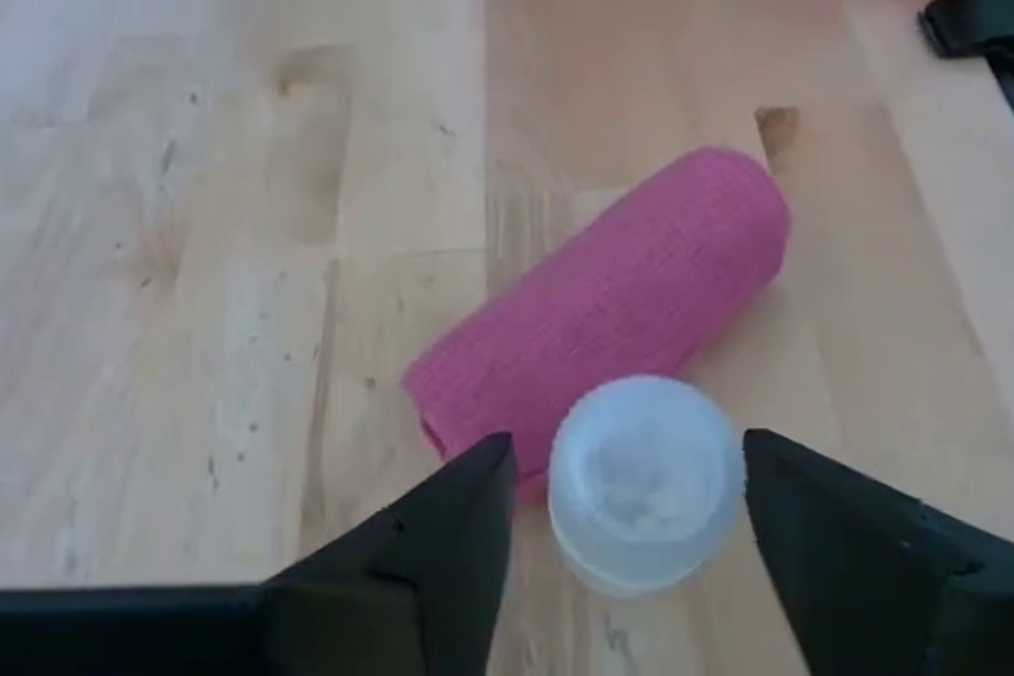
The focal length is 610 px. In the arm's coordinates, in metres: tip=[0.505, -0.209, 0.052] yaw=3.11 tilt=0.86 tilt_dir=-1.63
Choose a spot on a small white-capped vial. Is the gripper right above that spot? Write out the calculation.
Small white-capped vial: at (645, 481)
Spot straight below the gripper: (630, 450)
Offset right in the picture ~ 0.001 m
Offset up in the picture ~ -0.008 m
Picture right, in the arm's axes = (cos(yaw), sin(yaw)) = (cos(3.11), sin(3.11)) = (-1.000, 0.032)
Picture up, in the arm's axes = (-sin(yaw), cos(yaw)) = (-0.032, -1.000)
Move = offset right * picture right + offset up * picture up = 0.001 * (-1.000, 0.032) + (-0.008) * (-0.032, -1.000) = (-0.001, 0.008) m
Goal = tip + move = (0.505, -0.209) + (-0.001, 0.008) = (0.504, -0.201) m
Length of the move = sqrt((-0.001)**2 + 0.008**2) = 0.008 m
Lined up (within 0.02 m)? 0.008 < 0.02, so yes
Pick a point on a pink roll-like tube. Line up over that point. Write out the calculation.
Pink roll-like tube: at (616, 303)
Spot straight below the gripper: (630, 450)
Offset right in the picture ~ 0.000 m
Offset up in the picture ~ 0.039 m
Picture right, in the arm's axes = (cos(yaw), sin(yaw)) = (cos(3.11), sin(3.11)) = (-1.000, 0.032)
Picture up, in the arm's axes = (-sin(yaw), cos(yaw)) = (-0.032, -1.000)
Move = offset right * picture right + offset up * picture up = 0.000 * (-1.000, 0.032) + 0.039 * (-0.032, -1.000) = (-0.001, -0.039) m
Goal = tip + move = (0.505, -0.209) + (-0.001, -0.039) = (0.504, -0.248) m
Length of the move = sqrt((-0.001)**2 + (-0.039)**2) = 0.039 m
Lined up before the move (within 0.02 m)? 0.039 >= 0.02, so no
